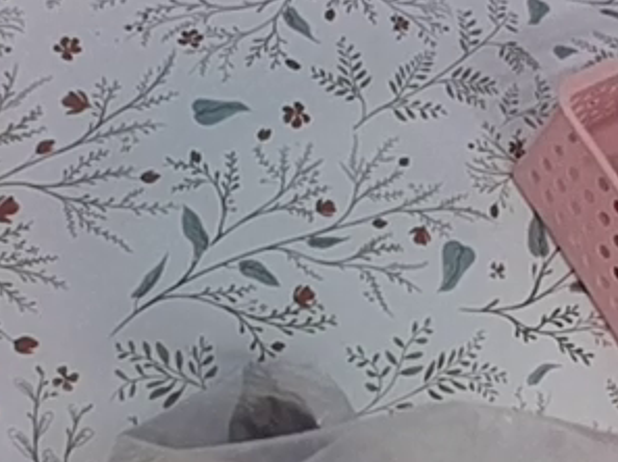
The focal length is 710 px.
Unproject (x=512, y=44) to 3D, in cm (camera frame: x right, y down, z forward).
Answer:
(14.1, -13.2, 47.3)

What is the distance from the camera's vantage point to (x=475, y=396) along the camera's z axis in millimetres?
365

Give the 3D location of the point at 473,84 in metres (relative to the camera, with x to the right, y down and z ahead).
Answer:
(0.106, -0.097, 0.449)

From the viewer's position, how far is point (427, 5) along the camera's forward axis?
469 mm

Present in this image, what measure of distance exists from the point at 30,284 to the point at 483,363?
243 millimetres

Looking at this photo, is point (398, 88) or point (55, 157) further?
point (398, 88)

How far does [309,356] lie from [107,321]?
4.06 inches

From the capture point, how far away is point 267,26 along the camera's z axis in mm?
433

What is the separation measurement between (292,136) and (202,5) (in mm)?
109

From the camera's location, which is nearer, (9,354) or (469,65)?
(9,354)

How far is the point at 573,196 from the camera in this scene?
37.1 cm

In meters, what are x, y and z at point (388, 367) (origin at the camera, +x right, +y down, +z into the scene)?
(0.041, 0.071, 0.361)

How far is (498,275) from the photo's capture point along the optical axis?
0.40 metres

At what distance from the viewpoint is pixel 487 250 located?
40.2 cm

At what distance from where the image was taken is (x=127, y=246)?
359 mm

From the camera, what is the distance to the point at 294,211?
38.6 centimetres

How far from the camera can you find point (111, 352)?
335mm

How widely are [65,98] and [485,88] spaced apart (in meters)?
0.26

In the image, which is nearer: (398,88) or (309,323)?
(309,323)

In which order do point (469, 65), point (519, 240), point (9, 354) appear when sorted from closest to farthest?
point (9, 354), point (519, 240), point (469, 65)

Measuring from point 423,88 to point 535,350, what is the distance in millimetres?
176

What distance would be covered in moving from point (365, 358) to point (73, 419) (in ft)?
0.49

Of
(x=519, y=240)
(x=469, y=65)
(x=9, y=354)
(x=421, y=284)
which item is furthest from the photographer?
(x=469, y=65)
